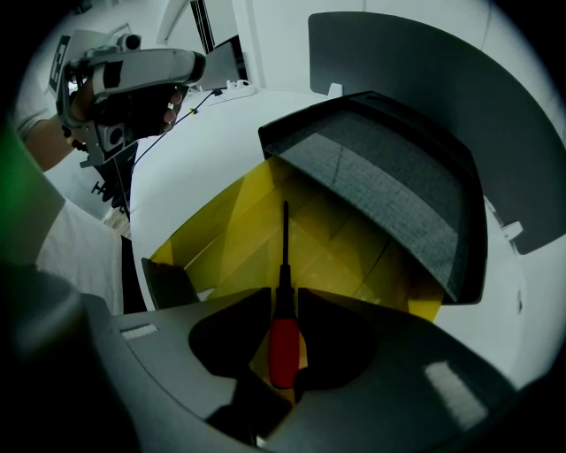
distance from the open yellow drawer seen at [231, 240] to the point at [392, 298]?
roughly 175mm

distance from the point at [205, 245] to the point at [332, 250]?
roughly 135mm

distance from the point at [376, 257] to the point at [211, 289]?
roughly 170mm

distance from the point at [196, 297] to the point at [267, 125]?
roughly 181mm

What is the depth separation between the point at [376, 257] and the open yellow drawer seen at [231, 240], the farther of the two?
Close to 24mm.

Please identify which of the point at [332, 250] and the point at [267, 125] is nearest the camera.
I'd say the point at [267, 125].

